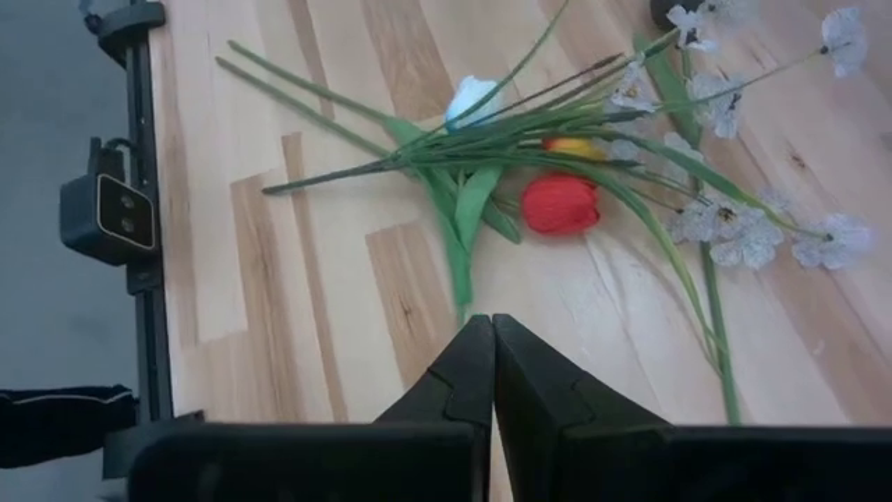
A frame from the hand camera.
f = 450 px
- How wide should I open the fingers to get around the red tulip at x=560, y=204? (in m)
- Roughly 0.044 meters.
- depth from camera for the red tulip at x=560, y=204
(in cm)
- Somewhere near 26.5 centimeters.
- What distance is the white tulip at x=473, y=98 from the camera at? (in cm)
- Around 28.8 centimeters.
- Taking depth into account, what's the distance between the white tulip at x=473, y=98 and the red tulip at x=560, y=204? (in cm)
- ~8.9 centimeters
